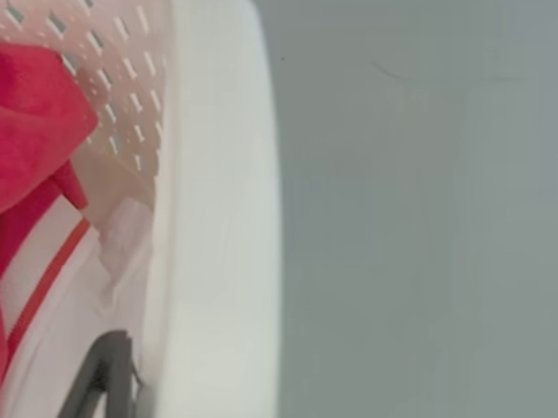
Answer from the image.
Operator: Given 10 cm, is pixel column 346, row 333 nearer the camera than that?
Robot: no
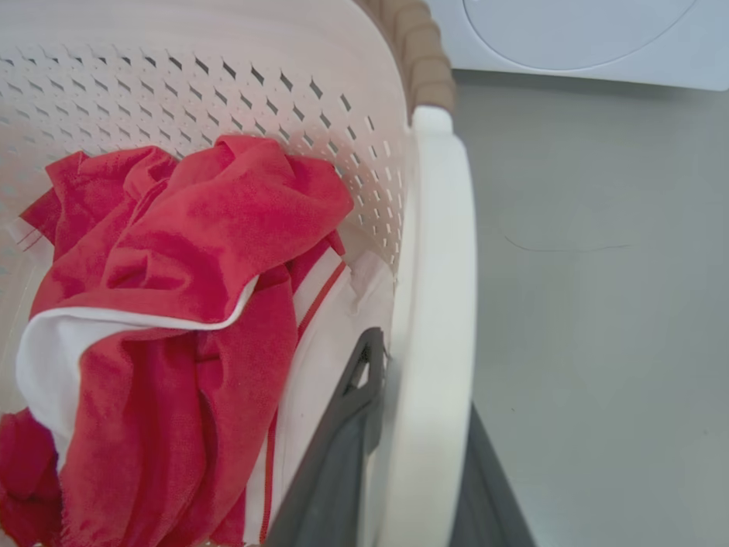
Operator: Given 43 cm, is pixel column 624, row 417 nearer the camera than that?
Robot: yes
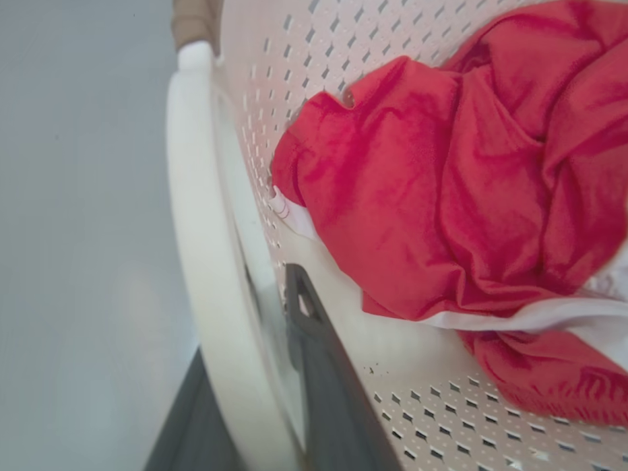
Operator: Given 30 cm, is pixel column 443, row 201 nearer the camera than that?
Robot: yes
